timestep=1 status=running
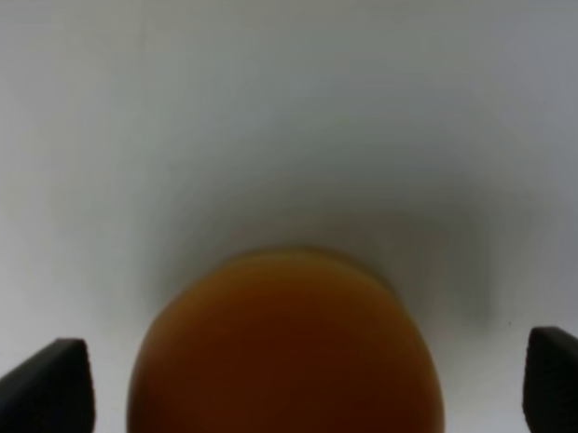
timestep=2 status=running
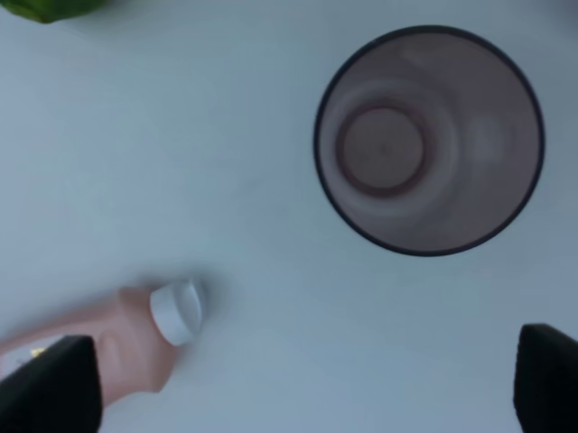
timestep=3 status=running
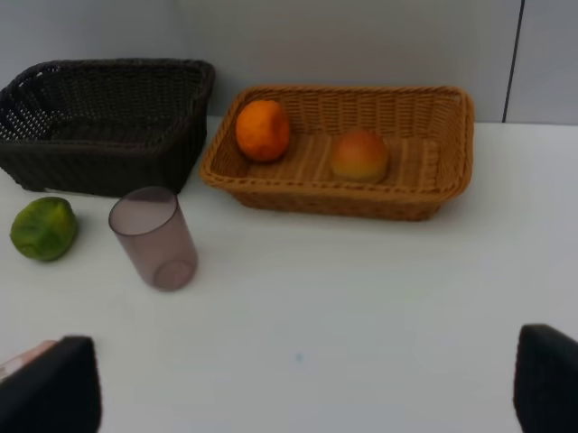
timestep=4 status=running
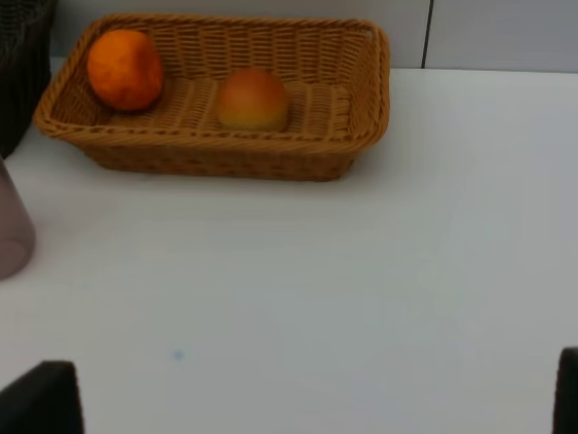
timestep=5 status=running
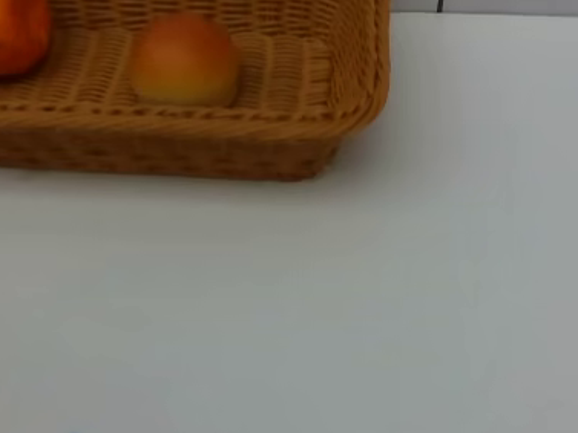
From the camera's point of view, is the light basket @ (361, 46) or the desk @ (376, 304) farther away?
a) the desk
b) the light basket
b
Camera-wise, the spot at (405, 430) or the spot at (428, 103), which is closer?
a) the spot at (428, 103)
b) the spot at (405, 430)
b
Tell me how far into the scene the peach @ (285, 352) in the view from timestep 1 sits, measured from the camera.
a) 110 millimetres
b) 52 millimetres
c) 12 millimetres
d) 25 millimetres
a
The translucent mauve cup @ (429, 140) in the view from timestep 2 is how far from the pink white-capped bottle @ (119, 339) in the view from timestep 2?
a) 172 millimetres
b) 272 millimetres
a
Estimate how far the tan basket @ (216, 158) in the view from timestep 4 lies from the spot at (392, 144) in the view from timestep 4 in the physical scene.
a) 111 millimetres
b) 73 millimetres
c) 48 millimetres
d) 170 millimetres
d
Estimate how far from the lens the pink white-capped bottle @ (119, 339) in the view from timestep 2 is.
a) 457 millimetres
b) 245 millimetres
b
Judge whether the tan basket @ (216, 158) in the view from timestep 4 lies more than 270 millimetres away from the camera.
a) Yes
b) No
a
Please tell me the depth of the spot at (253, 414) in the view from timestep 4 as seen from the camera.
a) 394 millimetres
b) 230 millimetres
a
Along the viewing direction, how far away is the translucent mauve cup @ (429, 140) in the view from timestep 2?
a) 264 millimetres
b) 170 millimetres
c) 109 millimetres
a
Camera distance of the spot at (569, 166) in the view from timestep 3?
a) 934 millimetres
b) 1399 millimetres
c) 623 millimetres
c
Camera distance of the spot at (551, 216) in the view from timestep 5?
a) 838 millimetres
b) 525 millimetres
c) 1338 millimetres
b
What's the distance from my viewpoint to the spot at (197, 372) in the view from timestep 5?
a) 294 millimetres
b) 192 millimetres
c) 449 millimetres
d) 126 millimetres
c
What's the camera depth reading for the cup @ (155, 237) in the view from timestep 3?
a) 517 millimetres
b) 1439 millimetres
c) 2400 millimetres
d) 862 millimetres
a
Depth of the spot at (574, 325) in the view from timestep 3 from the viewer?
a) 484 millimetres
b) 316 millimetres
a
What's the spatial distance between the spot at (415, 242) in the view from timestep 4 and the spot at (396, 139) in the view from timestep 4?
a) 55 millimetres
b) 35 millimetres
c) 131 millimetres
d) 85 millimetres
c
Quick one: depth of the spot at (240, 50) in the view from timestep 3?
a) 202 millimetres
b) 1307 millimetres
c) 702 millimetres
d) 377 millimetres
c
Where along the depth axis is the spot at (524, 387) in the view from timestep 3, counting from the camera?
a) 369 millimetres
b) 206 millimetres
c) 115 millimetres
c
